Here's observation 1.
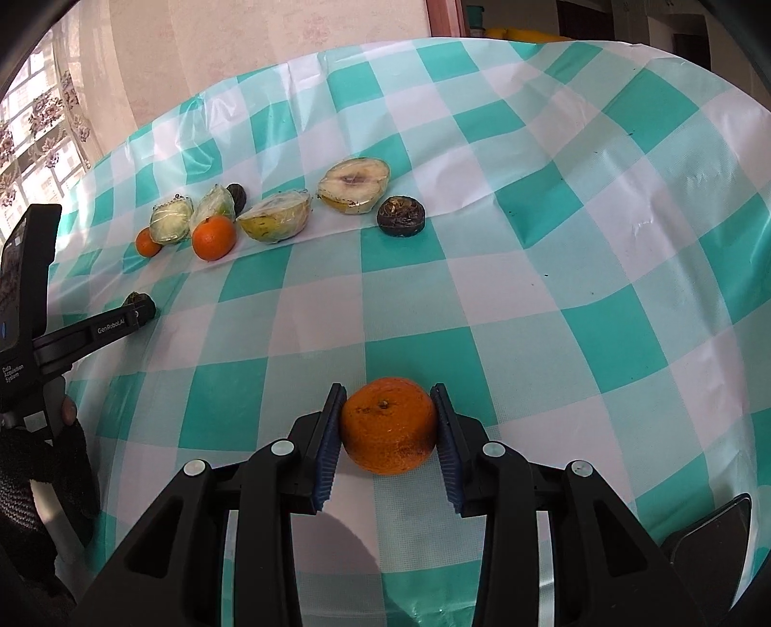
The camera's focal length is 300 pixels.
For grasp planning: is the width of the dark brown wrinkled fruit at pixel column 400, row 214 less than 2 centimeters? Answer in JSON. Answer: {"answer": false}
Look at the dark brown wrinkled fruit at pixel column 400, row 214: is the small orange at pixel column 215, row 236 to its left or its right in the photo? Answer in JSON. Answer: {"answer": "left"}
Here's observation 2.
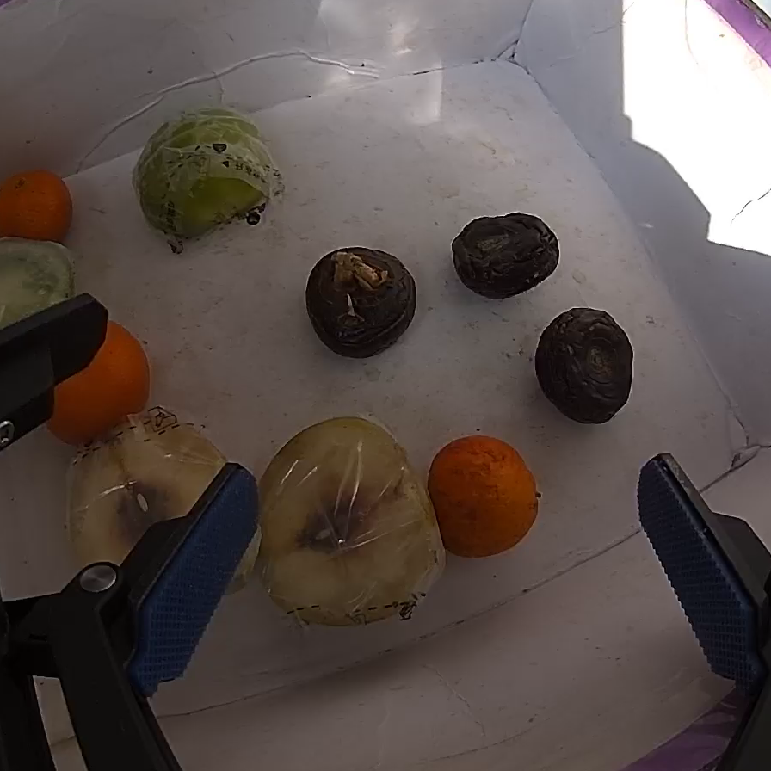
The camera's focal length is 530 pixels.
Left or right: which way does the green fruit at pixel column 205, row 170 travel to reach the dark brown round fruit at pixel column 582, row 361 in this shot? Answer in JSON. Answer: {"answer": "right"}
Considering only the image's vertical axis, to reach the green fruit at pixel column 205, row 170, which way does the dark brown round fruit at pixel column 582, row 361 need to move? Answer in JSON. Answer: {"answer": "up"}
